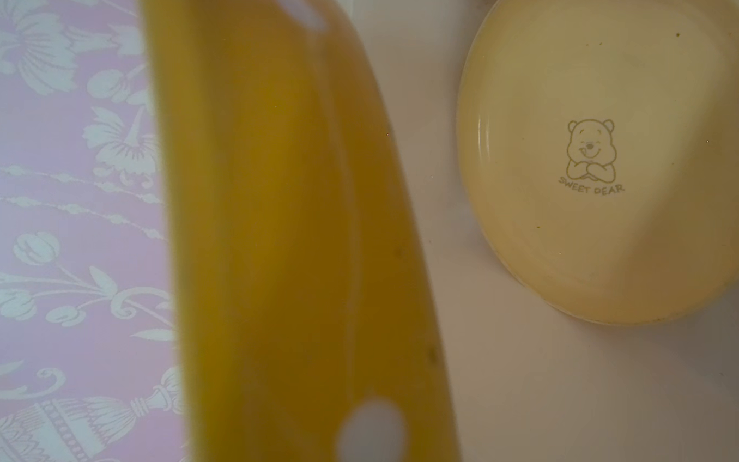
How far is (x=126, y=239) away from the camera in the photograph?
11.29 inches

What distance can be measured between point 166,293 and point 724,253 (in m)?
0.381

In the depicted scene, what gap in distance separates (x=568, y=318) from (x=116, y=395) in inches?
15.36

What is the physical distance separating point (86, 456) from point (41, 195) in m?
0.239

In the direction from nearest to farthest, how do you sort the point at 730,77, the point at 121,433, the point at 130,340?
1. the point at 730,77
2. the point at 130,340
3. the point at 121,433

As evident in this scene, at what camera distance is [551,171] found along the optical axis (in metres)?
0.256

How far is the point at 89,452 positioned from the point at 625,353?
0.461 meters

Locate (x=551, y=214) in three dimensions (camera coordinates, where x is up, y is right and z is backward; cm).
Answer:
(1.0, 13.5, -26.5)

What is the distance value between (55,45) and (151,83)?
4.7 cm

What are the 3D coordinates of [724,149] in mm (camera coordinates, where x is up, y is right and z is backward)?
(38, 177, -175)

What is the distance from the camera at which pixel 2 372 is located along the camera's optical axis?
28.5 cm

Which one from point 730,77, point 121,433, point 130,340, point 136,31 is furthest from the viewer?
point 121,433

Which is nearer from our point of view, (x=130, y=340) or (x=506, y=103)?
(x=506, y=103)

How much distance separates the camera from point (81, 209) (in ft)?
0.877

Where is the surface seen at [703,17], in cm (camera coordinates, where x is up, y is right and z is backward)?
(9.5, 15.9, -17.2)

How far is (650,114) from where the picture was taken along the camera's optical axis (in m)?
0.200

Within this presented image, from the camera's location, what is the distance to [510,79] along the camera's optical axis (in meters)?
0.251

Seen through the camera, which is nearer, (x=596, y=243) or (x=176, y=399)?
(x=596, y=243)

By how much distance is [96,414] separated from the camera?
0.331m

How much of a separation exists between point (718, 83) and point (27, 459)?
54.4 cm

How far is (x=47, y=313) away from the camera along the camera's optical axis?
0.283 meters

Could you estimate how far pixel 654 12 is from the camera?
185 mm

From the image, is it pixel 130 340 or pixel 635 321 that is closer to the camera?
pixel 635 321
